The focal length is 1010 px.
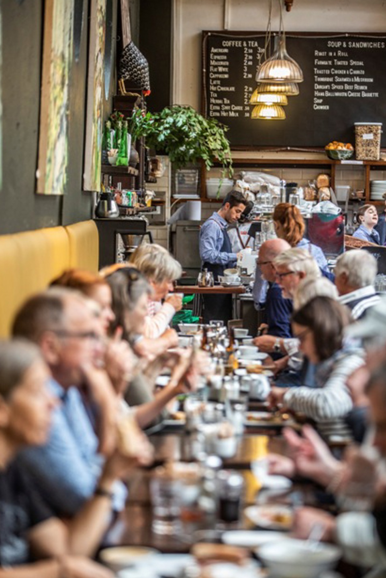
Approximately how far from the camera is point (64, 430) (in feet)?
8.58

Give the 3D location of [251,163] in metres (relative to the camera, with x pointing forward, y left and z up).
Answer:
(12.98, -0.76, 1.62)

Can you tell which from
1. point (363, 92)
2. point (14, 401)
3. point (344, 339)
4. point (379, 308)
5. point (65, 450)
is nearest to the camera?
point (14, 401)

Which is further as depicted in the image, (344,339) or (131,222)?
(131,222)

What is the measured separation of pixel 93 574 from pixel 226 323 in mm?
7713

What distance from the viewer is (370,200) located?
505 inches

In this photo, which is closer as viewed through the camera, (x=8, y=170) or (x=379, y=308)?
(x=379, y=308)

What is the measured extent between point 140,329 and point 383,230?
6.68m

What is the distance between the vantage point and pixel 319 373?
3.84m

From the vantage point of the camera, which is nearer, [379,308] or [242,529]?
[242,529]

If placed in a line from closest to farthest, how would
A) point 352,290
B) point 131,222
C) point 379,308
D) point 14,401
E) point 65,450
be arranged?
point 14,401 < point 65,450 < point 379,308 < point 352,290 < point 131,222

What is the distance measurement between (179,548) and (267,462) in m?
0.62

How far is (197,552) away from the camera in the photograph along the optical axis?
228 cm

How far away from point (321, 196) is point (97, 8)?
5.17 meters

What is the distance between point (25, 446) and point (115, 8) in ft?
25.3

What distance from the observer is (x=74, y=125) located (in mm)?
6569

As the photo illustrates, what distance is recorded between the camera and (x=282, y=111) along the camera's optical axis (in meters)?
11.6

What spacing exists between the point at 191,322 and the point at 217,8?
19.3 ft

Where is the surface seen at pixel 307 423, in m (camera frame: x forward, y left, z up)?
(3.92, -0.45, -0.52)

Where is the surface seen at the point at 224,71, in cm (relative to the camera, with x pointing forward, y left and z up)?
(1295, -40, 280)

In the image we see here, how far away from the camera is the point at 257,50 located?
42.4 ft

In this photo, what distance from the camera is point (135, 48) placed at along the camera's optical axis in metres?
9.62

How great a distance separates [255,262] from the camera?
9.49 metres
